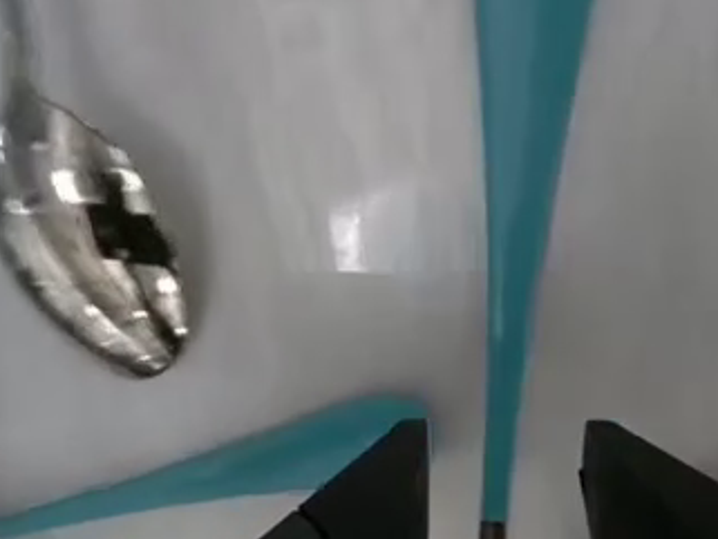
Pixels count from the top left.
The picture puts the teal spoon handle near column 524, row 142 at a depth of twelve centimetres.
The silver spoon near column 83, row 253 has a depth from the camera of fourteen centimetres.
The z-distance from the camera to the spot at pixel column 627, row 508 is eight centimetres.
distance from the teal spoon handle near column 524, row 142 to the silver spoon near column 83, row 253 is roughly eight centimetres
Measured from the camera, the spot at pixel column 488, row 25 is twelve centimetres away.
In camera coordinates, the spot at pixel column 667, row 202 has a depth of twelve centimetres.
